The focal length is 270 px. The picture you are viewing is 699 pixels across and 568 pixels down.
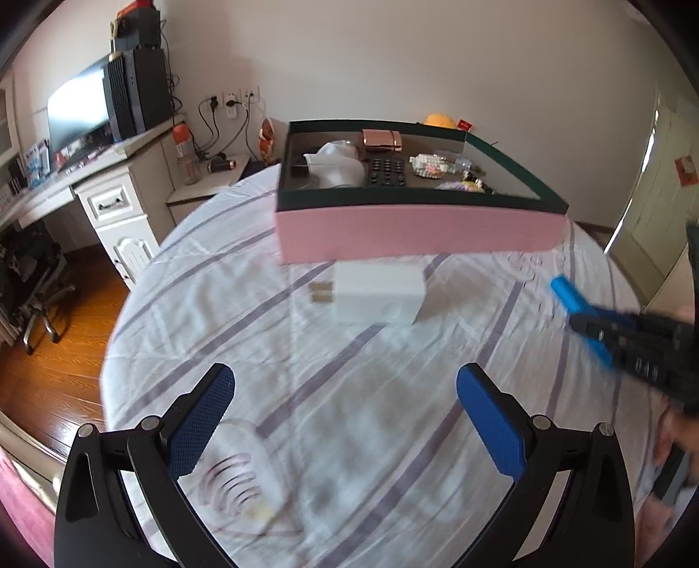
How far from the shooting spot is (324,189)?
0.165 metres

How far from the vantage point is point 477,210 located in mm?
185

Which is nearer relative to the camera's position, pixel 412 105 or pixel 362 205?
pixel 362 205

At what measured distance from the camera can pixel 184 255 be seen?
20.0 cm

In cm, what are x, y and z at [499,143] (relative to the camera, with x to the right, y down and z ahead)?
(90.5, -83.3, 120.6)

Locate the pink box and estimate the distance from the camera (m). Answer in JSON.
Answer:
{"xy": [420, 232], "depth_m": 0.194}

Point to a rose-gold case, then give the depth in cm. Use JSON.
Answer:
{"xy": [381, 140], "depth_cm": 31.1}

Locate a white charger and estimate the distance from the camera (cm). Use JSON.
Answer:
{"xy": [378, 297], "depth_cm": 14.0}

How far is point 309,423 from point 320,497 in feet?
0.126

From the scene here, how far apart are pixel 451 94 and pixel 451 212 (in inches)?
51.30

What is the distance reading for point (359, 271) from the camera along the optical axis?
143mm

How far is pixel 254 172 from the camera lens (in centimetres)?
104.0

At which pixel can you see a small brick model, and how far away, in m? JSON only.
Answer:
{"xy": [430, 166], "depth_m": 0.292}

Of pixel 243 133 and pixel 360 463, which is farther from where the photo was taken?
pixel 243 133

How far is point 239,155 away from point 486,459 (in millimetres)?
1356

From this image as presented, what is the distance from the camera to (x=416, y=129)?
0.339 meters

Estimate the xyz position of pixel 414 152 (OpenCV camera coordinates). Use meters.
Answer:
(0.108, -0.206, 0.363)

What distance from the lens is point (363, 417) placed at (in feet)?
0.400

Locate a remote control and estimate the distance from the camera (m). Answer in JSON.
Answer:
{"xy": [387, 171], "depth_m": 0.279}

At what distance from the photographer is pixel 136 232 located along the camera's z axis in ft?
2.470

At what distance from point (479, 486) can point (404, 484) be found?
3.9 centimetres

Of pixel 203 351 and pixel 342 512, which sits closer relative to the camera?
pixel 342 512
